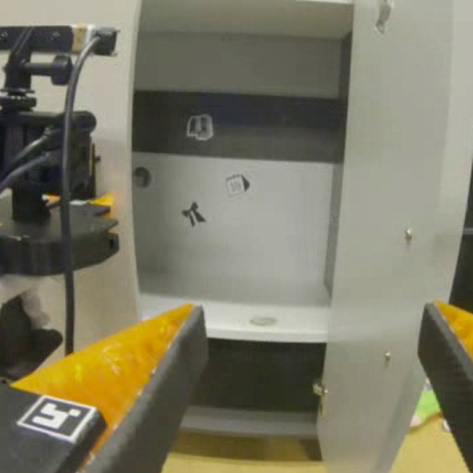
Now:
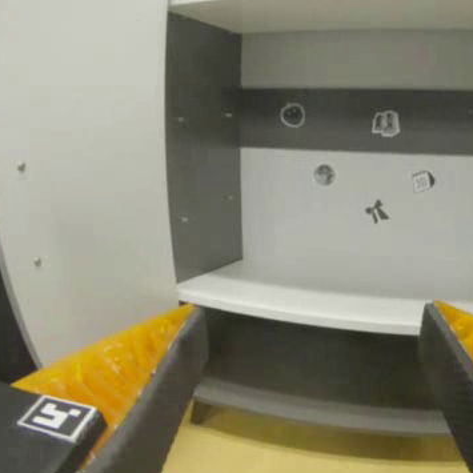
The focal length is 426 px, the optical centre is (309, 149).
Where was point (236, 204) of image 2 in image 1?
hidden
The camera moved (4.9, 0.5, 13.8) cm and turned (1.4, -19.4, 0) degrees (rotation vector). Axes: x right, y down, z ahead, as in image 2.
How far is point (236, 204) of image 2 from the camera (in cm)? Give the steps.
Same point in image 1: hidden, so can't triangulate
Depth by eye ≈ 75.6 cm
